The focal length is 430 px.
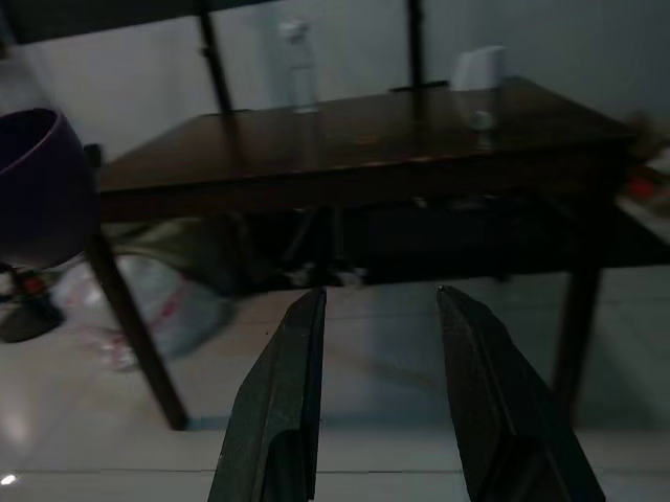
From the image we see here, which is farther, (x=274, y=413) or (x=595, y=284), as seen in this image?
(x=595, y=284)

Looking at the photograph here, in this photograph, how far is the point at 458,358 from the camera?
0.297 feet

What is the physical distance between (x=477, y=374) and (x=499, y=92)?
1.036m

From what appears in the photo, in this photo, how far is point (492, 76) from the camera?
102.5 centimetres

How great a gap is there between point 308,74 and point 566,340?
0.839 meters

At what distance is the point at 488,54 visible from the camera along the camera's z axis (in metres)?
1.008

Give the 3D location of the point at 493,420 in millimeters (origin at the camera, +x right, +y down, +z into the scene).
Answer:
(26, 29, 72)

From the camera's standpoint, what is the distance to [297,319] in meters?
0.092

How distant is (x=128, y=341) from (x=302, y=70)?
767 millimetres

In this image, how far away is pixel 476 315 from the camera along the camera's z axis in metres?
0.092

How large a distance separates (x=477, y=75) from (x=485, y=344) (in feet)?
3.596

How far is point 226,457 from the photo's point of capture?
2.60 inches

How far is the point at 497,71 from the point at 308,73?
18.18 inches

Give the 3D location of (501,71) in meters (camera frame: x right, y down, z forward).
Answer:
(0.401, -0.426, 1.034)

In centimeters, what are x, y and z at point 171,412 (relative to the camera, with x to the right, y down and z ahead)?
(-42.3, 42.2, 109.8)

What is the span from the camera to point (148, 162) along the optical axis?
85.5 centimetres

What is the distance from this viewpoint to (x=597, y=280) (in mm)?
723

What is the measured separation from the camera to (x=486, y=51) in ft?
3.305
